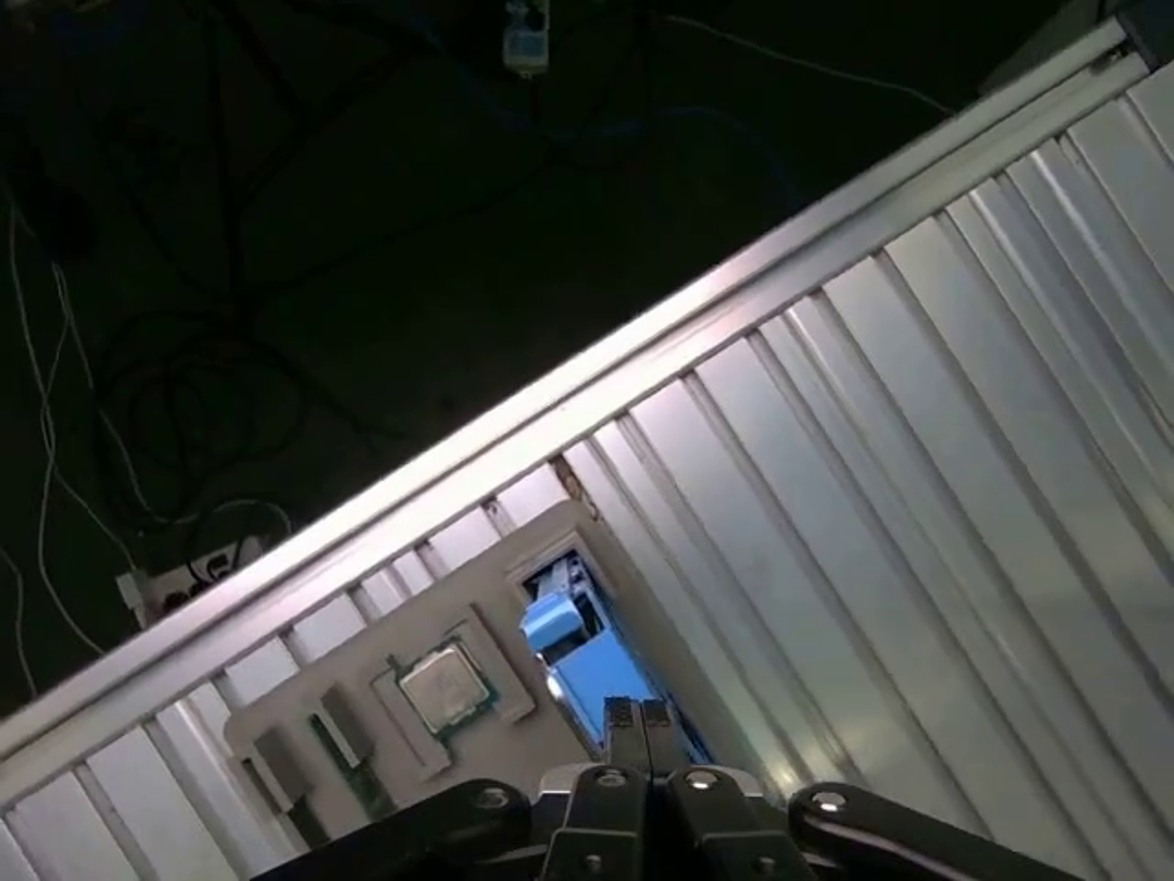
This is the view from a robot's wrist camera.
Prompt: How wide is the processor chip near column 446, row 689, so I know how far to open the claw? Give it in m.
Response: I'd put it at 0.034 m.

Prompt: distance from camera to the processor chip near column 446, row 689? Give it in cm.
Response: Roughly 34.1 cm.

